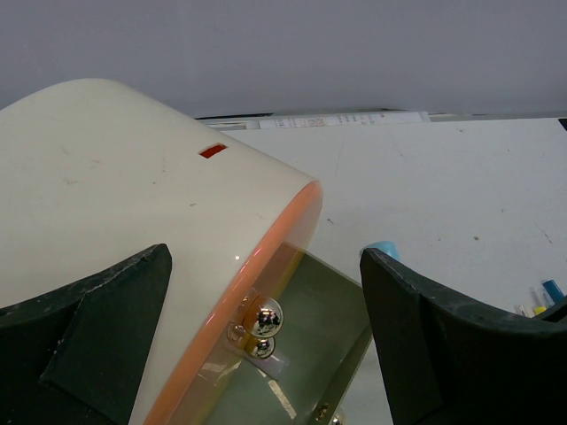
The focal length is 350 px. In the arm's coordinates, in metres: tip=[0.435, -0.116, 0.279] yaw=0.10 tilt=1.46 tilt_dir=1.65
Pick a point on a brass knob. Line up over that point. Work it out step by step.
Brass knob: pixel (260, 349)
Where the gripper would land: (262, 262)
Offset right in the image: about 0.010 m
Offset up in the image: about -0.014 m
Image right, in the arm's axes = (cos(yaw), sin(yaw)) = (cos(0.10), sin(0.10)) = (0.995, 0.100)
Image up, in the arm's axes = (-sin(yaw), cos(yaw)) = (-0.100, 0.995)
Move = offset right * image right + offset up * image up = 0.010 * (0.995, 0.100) + (-0.014) * (-0.100, 0.995) = (0.011, -0.013) m
Goal = tip + move = (0.435, -0.116) + (0.011, -0.013) = (0.446, -0.129) m
Distance to move = sqrt(0.011^2 + (-0.013)^2) = 0.017 m
Lined up to begin with (within 0.02 m)? 0.017 < 0.02, so yes
